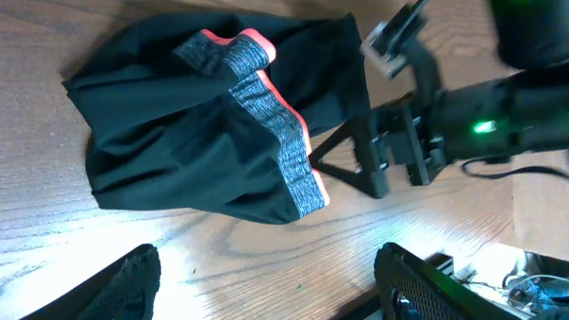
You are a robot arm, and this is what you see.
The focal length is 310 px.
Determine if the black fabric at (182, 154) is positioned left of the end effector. Yes.
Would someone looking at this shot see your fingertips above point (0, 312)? Yes.
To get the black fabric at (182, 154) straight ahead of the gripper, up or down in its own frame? Down.
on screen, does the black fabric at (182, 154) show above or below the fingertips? Above.
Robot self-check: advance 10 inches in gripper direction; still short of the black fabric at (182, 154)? No.
